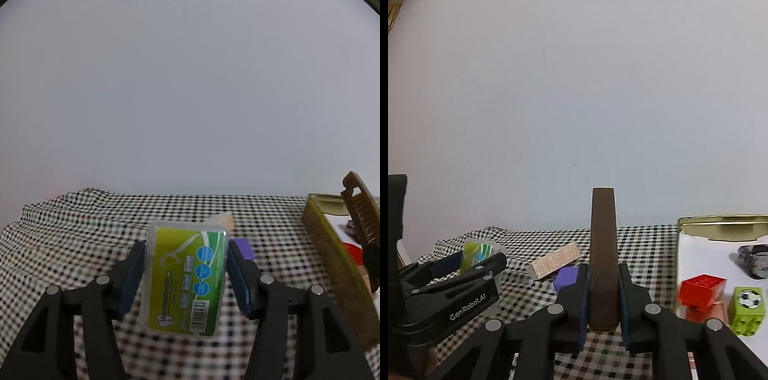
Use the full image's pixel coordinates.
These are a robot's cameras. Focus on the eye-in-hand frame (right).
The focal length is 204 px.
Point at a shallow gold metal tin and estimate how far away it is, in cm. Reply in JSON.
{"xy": [728, 220], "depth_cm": 28.1}
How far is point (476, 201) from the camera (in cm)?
46.1
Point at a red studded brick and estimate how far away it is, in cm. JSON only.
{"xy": [702, 287], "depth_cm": 15.0}
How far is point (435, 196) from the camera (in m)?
0.496
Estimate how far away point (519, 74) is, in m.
0.320
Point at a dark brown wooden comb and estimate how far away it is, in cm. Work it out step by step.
Position in the image: (604, 254)
Endpoints: (589, 260), (618, 260)
Size in pixels = 618 - 589 = 29 px
Real size: about 1.6 cm
Depth = focal length * real size / size in pixels = 204 * 1.6 / 29 = 11.3 cm
